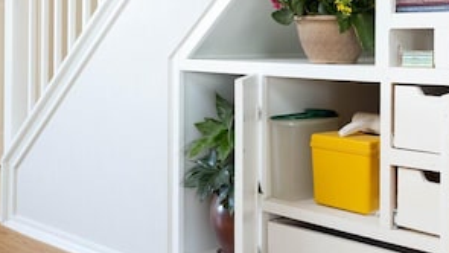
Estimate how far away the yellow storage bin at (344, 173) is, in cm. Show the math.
Edge pixels: (358, 133), (358, 214)
True span ~ 22.5 cm
Span in pixels = 214 - 133 = 81 px
Focal length ~ 840 px
Depth = focal length * true span / span in pixels = 840 * 22.5 / 81 = 233.3 cm
